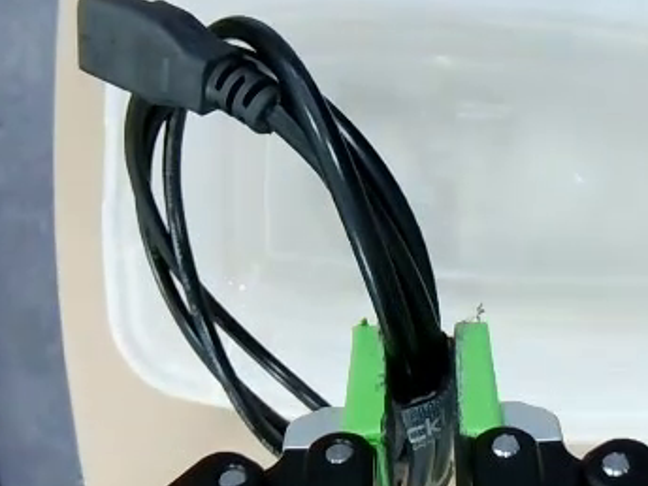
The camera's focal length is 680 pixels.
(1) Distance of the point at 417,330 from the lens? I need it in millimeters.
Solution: 146 millimeters
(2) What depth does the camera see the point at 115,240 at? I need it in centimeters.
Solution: 29.9 centimeters
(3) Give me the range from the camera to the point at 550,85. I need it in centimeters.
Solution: 35.1 centimeters
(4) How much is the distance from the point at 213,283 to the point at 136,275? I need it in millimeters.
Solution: 100 millimeters
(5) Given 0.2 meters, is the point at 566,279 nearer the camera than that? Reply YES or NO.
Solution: NO
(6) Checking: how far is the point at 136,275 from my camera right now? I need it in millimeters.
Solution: 313 millimeters
